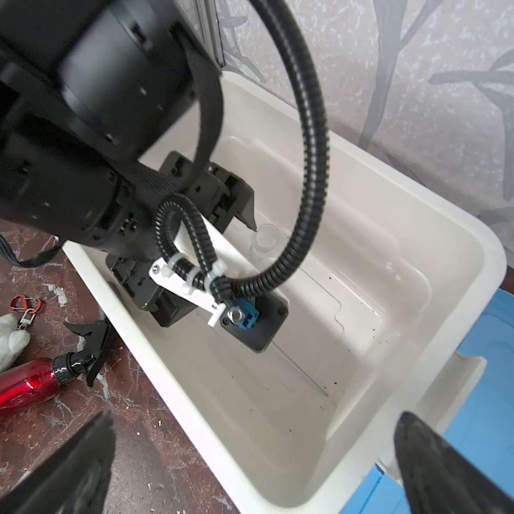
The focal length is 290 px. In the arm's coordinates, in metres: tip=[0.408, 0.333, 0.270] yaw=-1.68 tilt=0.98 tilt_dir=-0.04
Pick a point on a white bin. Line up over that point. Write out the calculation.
White bin: at (288, 416)
Going straight down, the gripper lands at: (272, 430)
Error right in the picture ≈ 0.019 m
Error up in the picture ≈ 0.012 m
Picture right, in the arm's axes = (cos(yaw), sin(yaw)) = (cos(-1.68), sin(-1.68)) = (-0.109, -0.994)
Picture up, in the arm's axes = (-sin(yaw), cos(yaw)) = (0.994, -0.109)
Move = error right · picture right + error up · picture up = 0.019 · (-0.109, -0.994) + 0.012 · (0.994, -0.109) = (0.010, -0.020) m
Goal = tip + move = (0.408, 0.333) + (0.010, -0.020) = (0.418, 0.313) m
Distance to move = √(0.010² + (-0.020)²) = 0.022 m
Lined up to begin with (within 0.02 m)? 0.022 ≥ 0.02, so no
